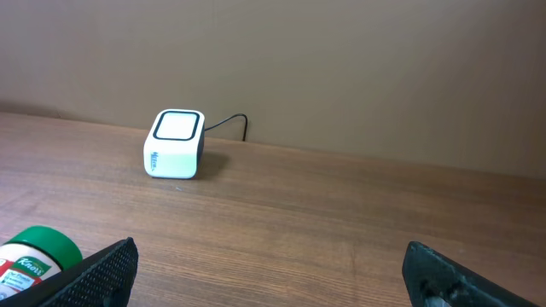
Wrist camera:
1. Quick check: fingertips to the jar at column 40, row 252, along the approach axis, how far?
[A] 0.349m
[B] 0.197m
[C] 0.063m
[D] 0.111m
[D]
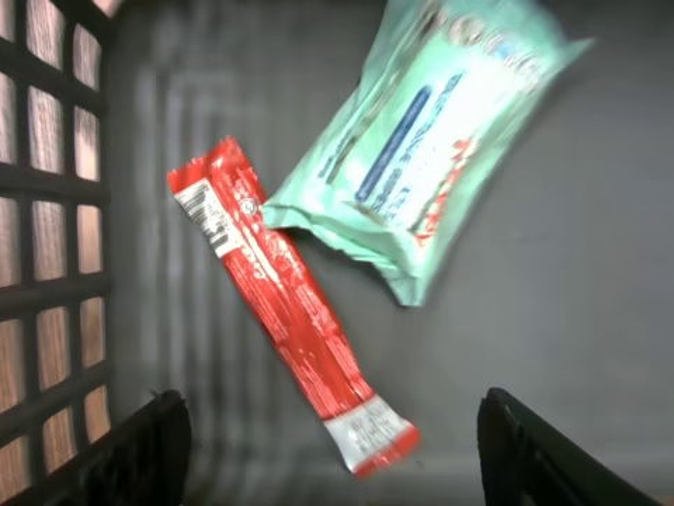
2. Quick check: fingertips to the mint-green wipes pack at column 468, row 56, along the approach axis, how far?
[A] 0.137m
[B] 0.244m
[A]
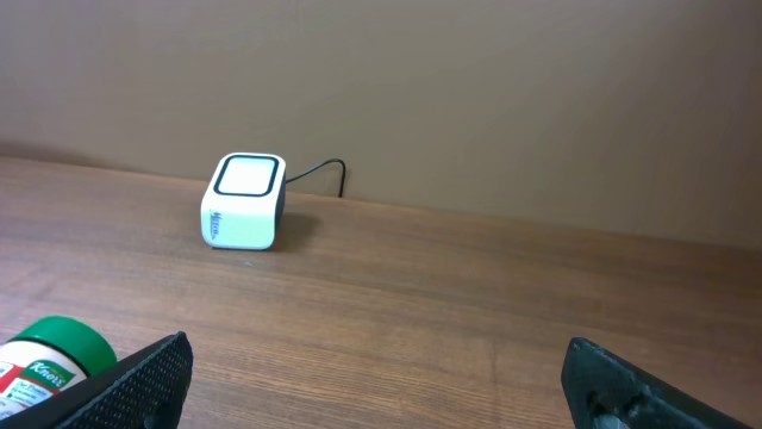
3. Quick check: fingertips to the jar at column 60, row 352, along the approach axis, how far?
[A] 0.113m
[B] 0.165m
[A]
